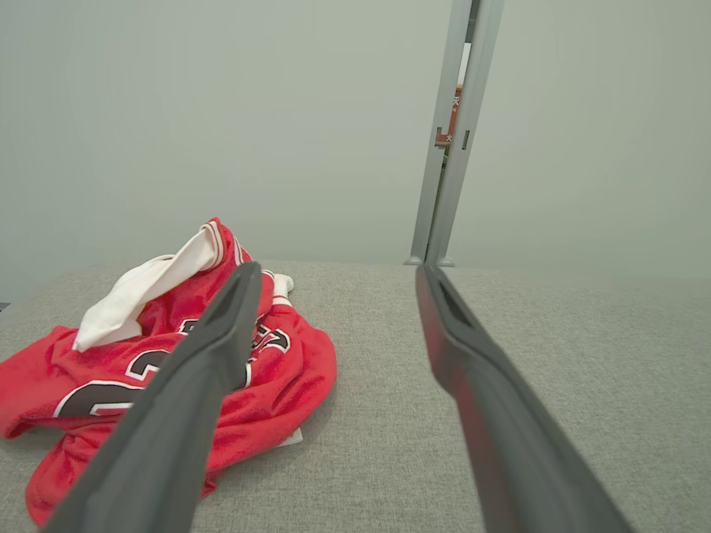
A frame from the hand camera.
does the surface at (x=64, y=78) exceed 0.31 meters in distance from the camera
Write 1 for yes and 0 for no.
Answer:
1
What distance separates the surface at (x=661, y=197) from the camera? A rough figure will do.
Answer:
80 centimeters from the camera.
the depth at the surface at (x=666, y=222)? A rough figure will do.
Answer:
Approximately 82 centimeters.
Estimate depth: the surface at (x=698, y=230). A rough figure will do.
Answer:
Roughly 84 centimeters from the viewpoint.
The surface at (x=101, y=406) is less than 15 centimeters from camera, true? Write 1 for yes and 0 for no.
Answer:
0
